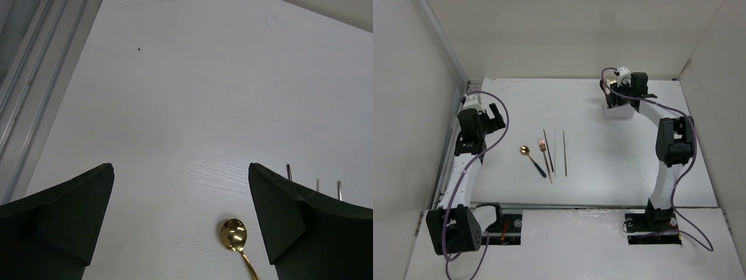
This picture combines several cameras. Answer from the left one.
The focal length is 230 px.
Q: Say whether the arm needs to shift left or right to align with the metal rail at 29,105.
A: left
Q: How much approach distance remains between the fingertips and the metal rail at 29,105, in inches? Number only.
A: 7
